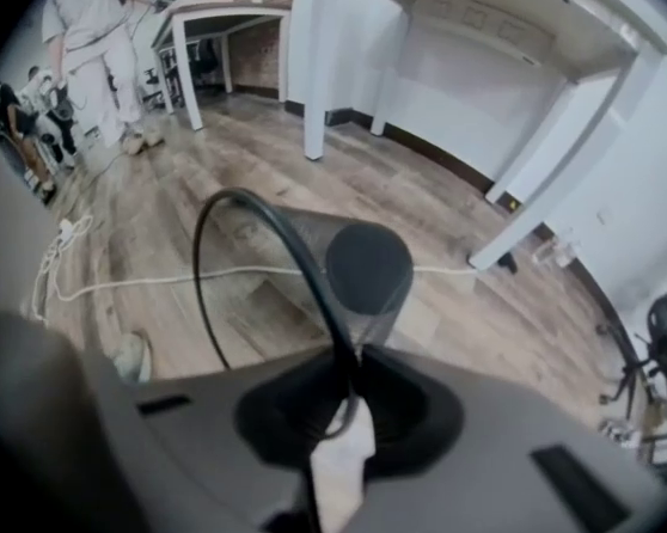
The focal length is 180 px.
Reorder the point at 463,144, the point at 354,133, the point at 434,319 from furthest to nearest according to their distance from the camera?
the point at 354,133 → the point at 463,144 → the point at 434,319

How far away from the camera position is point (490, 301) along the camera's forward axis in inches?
16.40

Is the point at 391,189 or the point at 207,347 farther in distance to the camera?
the point at 391,189

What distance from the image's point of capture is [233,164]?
2.087 ft

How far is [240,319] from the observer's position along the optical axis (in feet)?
1.193

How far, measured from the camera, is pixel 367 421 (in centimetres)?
28.3

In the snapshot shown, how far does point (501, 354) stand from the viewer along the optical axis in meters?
0.341

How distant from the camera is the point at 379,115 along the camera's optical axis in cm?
79.2

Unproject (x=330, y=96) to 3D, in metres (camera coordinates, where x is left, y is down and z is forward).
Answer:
(0.041, -0.938, 0.754)

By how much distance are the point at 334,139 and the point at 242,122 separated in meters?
0.644

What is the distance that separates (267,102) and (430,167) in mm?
1444

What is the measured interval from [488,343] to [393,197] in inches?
21.95

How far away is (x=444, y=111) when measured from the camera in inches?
23.10

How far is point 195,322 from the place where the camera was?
0.349 metres

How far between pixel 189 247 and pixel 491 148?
1249mm

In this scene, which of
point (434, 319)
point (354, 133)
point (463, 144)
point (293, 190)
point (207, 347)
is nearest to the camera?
point (207, 347)

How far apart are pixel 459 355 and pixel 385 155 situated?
0.869m

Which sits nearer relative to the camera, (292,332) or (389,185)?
(292,332)

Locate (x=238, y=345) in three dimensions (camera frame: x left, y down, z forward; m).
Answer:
(0.198, 0.164, 0.337)

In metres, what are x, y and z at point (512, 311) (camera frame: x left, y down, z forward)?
(-0.560, 0.152, 0.401)

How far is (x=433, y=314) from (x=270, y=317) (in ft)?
1.250

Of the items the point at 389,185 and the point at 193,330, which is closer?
the point at 193,330

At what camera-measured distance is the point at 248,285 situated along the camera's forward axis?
0.403m
